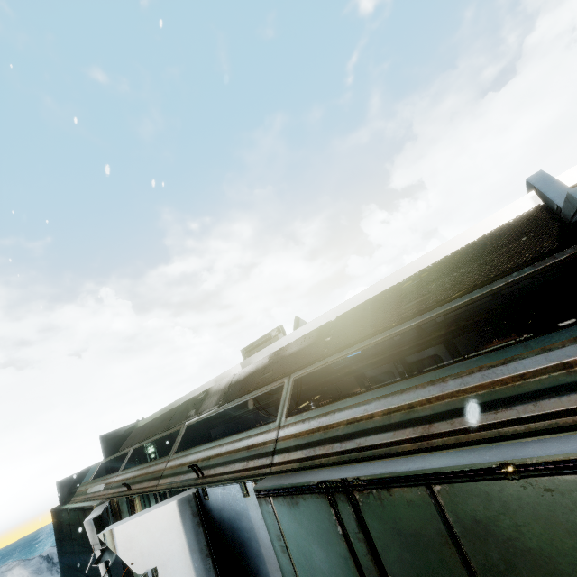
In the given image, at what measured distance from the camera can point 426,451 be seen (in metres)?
2.13

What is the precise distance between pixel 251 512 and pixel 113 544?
2272mm

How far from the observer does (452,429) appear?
7.00 feet

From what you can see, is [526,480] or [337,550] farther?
[337,550]

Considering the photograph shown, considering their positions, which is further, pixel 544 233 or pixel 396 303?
pixel 396 303

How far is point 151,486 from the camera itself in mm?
5785

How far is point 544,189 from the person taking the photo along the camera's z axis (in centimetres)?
334

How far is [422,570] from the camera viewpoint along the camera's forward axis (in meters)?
1.99

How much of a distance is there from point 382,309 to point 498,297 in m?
6.89

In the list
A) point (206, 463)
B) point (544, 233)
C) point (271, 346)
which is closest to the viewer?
point (544, 233)

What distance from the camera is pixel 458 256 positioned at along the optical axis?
4152 mm

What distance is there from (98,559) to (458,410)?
7.67 meters

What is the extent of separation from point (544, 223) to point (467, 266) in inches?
35.6

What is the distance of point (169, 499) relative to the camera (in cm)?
428

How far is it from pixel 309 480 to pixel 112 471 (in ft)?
50.6

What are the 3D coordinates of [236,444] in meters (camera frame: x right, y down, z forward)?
(-0.77, 2.31, 4.29)

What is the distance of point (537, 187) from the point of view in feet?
11.4

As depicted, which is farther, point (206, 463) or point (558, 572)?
point (206, 463)

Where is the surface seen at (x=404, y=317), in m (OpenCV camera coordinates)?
(1.65, 0.42, 4.11)

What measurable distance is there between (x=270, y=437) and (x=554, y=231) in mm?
4107

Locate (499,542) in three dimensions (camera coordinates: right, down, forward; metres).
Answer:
(1.23, 1.49, 1.69)

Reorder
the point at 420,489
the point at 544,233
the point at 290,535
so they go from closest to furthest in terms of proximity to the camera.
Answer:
the point at 420,489 → the point at 290,535 → the point at 544,233

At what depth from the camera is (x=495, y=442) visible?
1.84 m
